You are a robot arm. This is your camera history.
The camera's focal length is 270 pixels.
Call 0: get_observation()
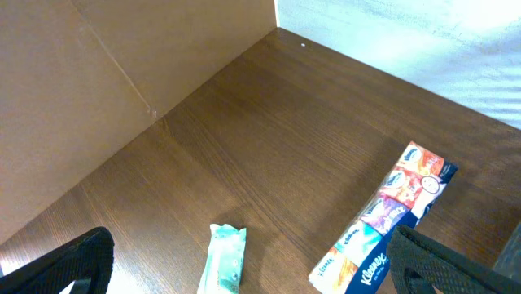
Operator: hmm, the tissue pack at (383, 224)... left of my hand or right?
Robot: right
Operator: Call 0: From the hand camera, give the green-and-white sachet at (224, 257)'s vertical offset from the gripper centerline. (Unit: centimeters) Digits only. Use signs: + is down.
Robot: 24.2
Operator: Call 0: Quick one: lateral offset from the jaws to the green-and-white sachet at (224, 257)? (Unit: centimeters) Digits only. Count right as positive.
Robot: -5.4
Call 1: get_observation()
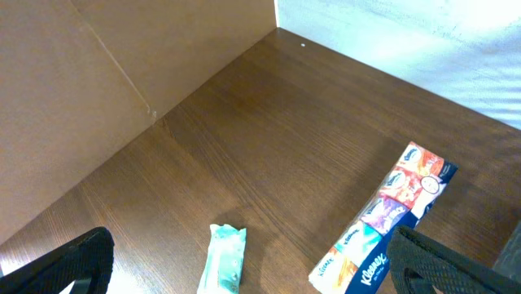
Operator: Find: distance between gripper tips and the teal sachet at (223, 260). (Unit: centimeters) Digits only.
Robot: 32.1
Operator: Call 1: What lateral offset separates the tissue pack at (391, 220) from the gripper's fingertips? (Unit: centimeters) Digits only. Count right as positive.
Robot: 17.6
